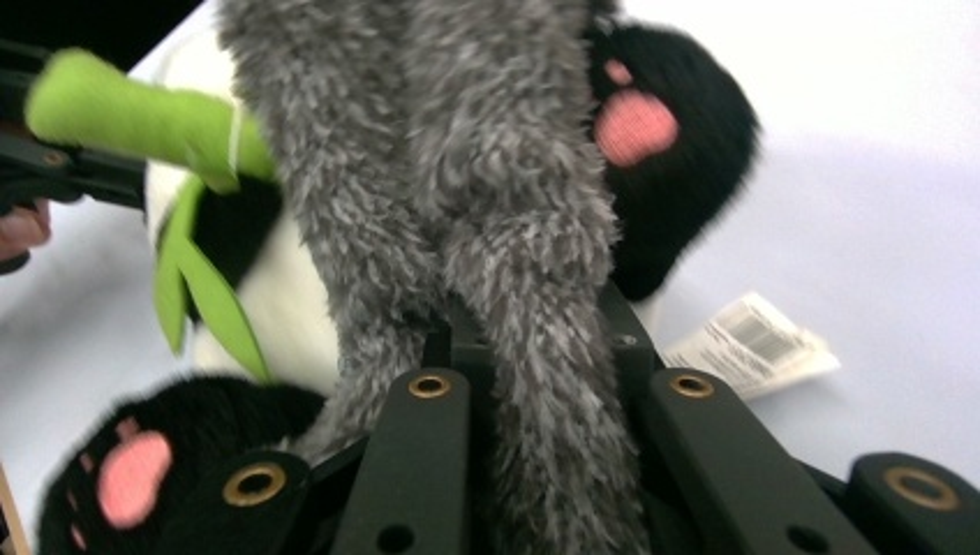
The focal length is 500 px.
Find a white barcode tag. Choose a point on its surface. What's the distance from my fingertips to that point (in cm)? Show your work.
Where the fingertips would meet: pixel (528, 315), depth ≈ 11.2 cm
White barcode tag: pixel (750, 345), depth ≈ 17.1 cm
Ahead = object depth − fingertip depth = 17.1 − 11.2 = 5.9 cm
Right of the fingertips ≈ 8.1 cm
Down from the fingertips ≈ 1.5 cm
Total distance = √(ahead² + right² + down²) = √(5.9² + 8.1² + 1.5²) = 10.1 cm
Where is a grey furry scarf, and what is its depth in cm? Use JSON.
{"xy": [417, 98], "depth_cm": 9.3}
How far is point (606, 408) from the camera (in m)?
0.074
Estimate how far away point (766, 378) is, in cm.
16.5
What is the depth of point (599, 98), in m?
0.093
